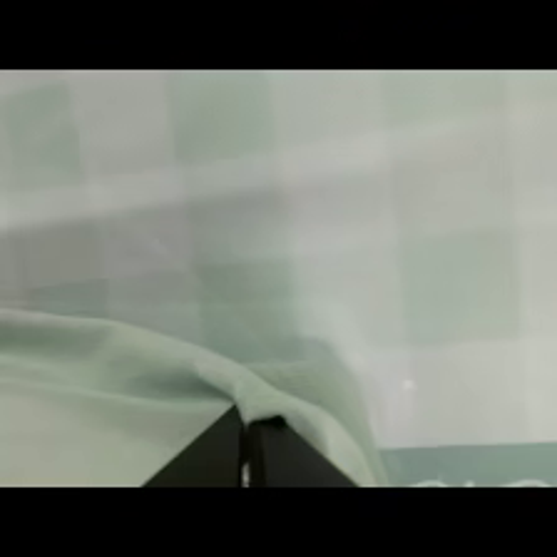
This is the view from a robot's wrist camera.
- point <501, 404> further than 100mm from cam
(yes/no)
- yes
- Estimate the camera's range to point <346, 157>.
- about 217mm
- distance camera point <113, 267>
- about 248mm
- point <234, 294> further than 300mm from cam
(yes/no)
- no
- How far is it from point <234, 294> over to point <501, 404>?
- about 112mm
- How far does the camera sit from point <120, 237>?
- about 245mm
